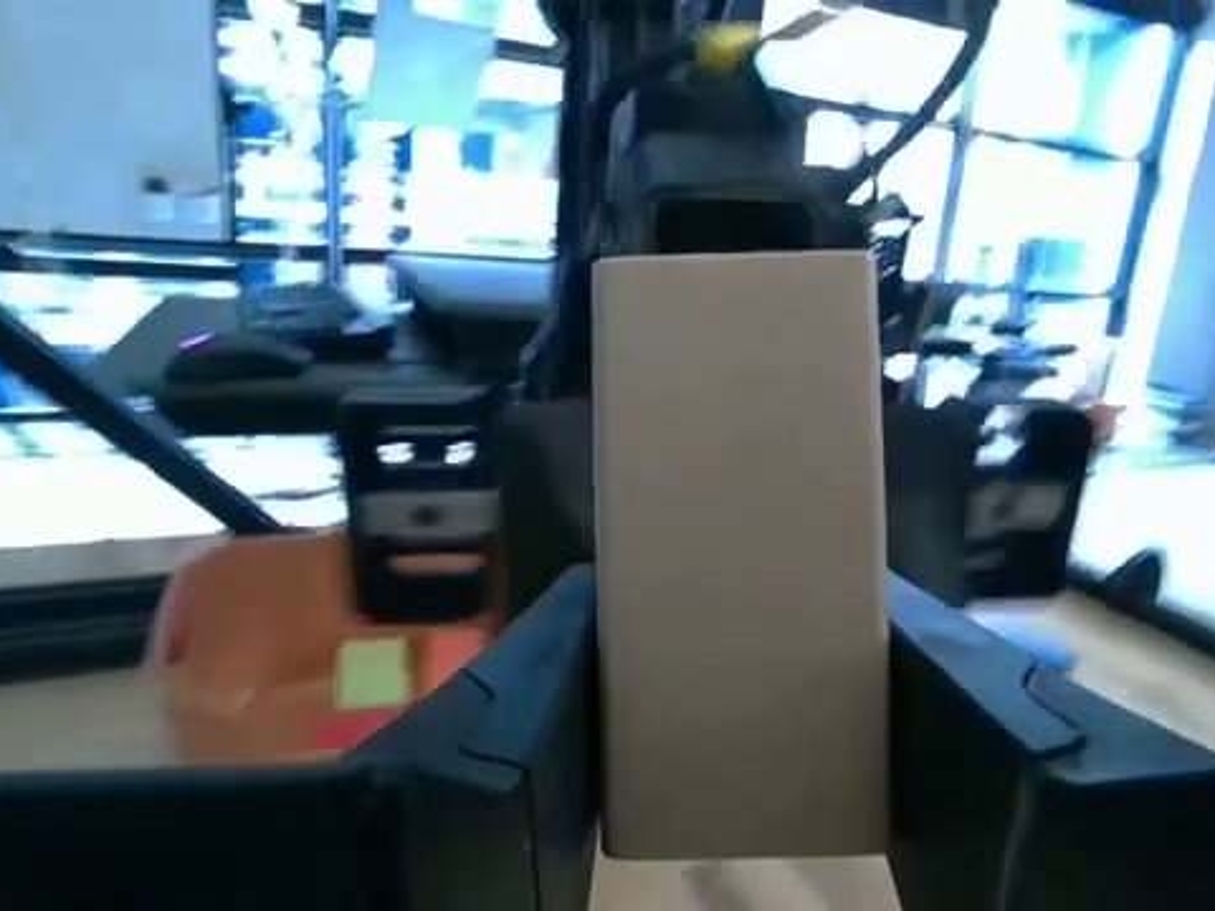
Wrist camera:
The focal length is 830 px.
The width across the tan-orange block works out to 2.9 cm.
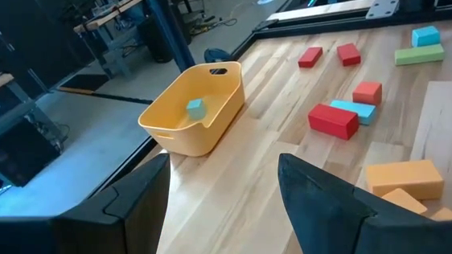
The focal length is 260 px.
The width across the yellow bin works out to 21.9 cm.
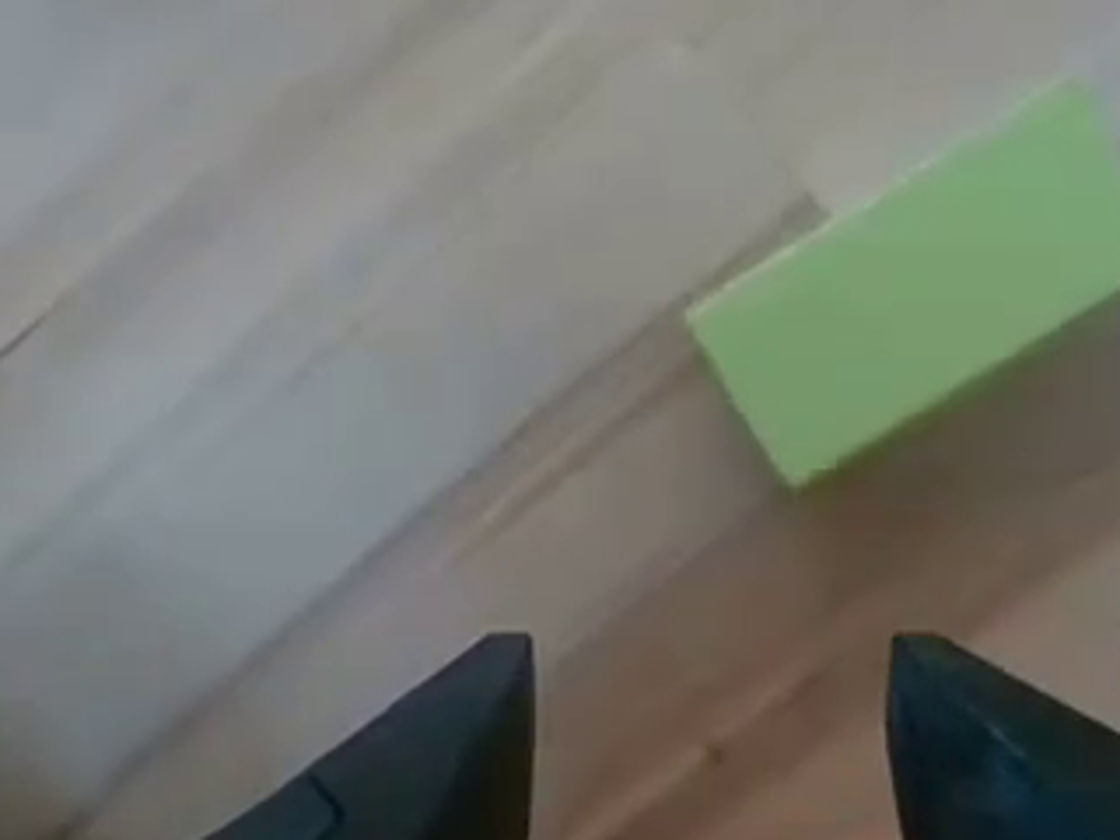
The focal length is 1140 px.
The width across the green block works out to 2.8 cm.
